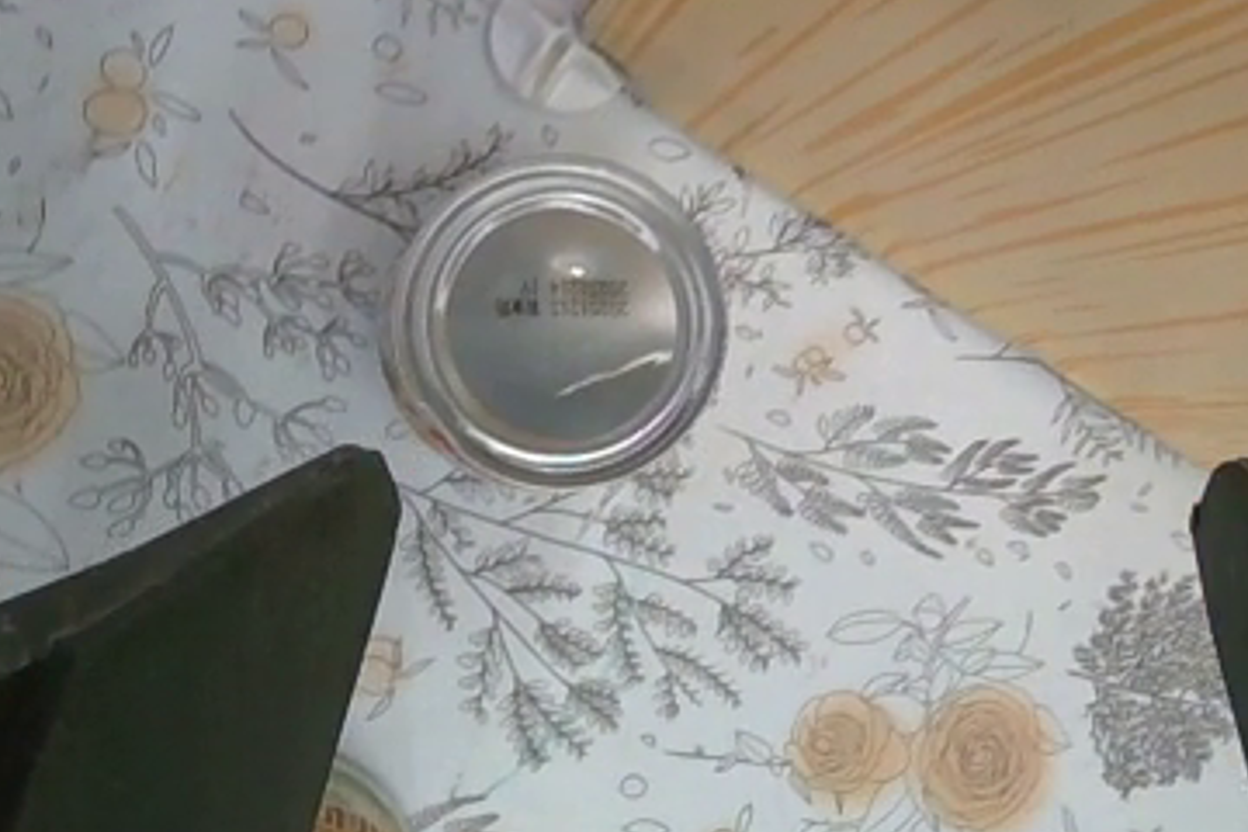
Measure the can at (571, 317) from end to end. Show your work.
Actual size ≈ 6.7 cm
Endpoints: (400, 403), (710, 248)
Apparent size = √((710 - 400)² + (403 - 248)²) = 347 px
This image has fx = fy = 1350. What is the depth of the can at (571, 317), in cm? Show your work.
Depth = focal length × actual size / apparent size = 1350 × 6.7 / 347 = 26.1 cm
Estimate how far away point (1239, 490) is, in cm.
13.8
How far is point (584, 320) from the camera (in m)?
0.262
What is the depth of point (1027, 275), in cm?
31.5
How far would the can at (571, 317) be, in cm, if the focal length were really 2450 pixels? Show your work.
Depth = focal length × actual size / apparent size = 2450 × 6.7 / 347 = 47.3 cm
